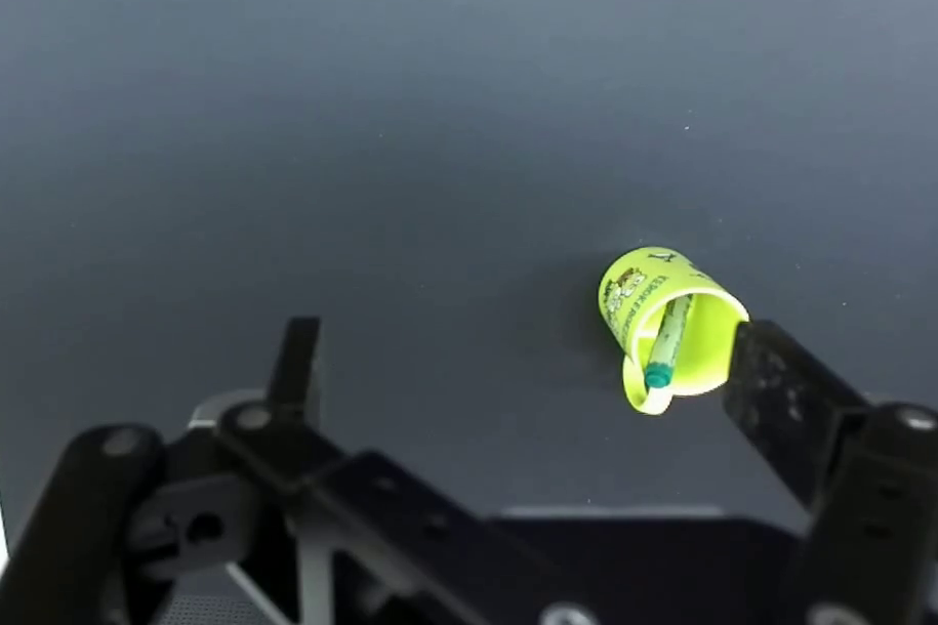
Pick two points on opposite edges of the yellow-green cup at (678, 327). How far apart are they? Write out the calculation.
True span: about 12.0 cm
Endpoints: (654, 247), (699, 394)
Apparent span = sqrt((699 - 654)^2 + (394 - 247)^2) = 154 px
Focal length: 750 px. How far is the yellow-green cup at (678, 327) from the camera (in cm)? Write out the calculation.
Distance = focal length * true span / apparent span = 750 * 12.0 / 154 = 58.4 cm
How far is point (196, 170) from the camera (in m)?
0.594
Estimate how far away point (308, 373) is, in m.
0.133
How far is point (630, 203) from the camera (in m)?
0.610
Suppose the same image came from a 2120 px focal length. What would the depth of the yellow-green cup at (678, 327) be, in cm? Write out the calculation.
Distance = focal length * true span / apparent span = 2120 * 12.0 / 154 = 165.2 cm
